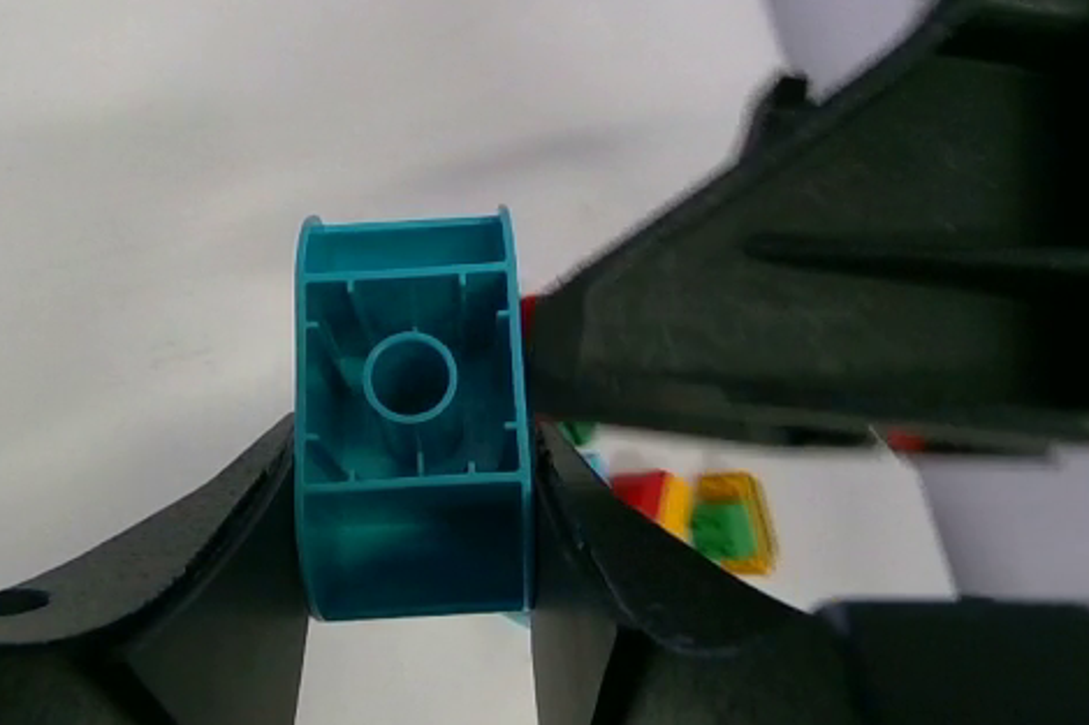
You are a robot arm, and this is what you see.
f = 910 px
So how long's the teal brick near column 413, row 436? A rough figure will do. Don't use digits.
fifty-five millimetres
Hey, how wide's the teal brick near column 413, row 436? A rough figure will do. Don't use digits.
thirty-one millimetres
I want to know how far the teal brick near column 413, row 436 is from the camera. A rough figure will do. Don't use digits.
one hundred twenty-three millimetres
